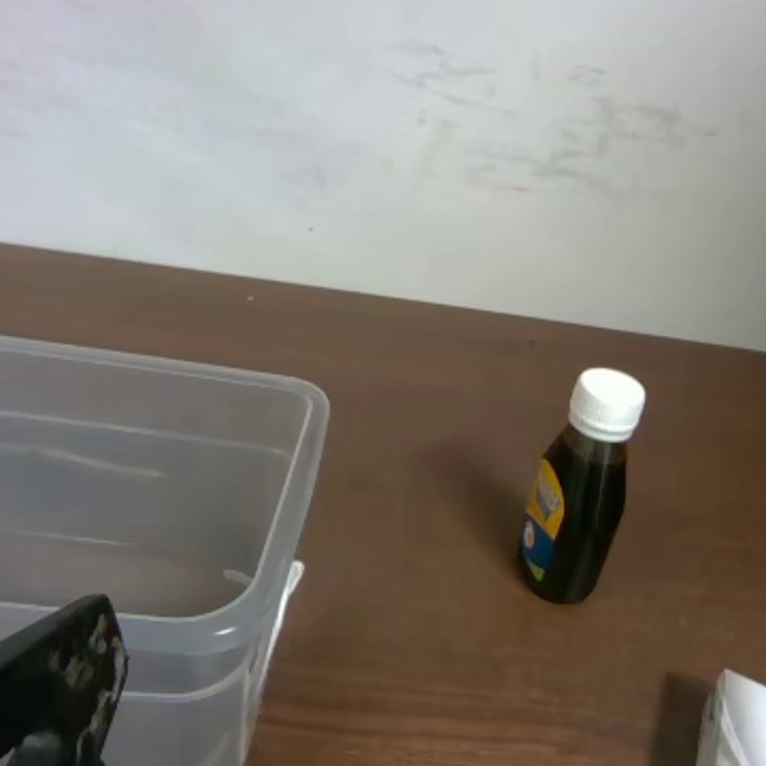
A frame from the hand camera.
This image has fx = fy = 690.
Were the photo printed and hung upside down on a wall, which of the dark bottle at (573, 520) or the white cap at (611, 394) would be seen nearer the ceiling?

the dark bottle

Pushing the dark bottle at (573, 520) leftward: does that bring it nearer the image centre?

yes

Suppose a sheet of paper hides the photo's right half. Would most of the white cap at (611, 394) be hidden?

yes

